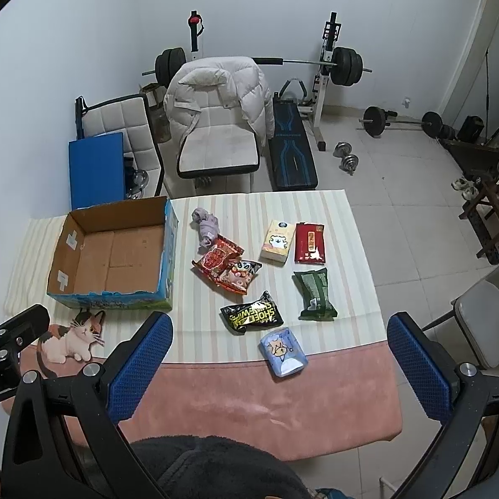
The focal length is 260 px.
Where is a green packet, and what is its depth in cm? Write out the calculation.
Location: (313, 283)
Edge pixels: (312, 270), (319, 319)
Apparent span = √((319 − 312)² + (319 − 270)²) = 49 px
Real span ≈ 11.2 cm
Depth = focal length × real span / apparent span = 260 × 11.2 / 49 = 59.4 cm
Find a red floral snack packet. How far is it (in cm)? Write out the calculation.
Location: (215, 260)
Edge pixels: (202, 273), (232, 241)
Apparent span = √((232 − 202)² + (273 − 241)²) = 44 px
Real span ≈ 10.4 cm
Depth = focal length × real span / apparent span = 260 × 10.4 / 44 = 61.5 cm
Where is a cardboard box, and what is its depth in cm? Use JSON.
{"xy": [115, 251], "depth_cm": 58.6}
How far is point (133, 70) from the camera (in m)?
1.309
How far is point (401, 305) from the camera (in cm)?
128.3
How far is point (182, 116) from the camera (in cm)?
123.1
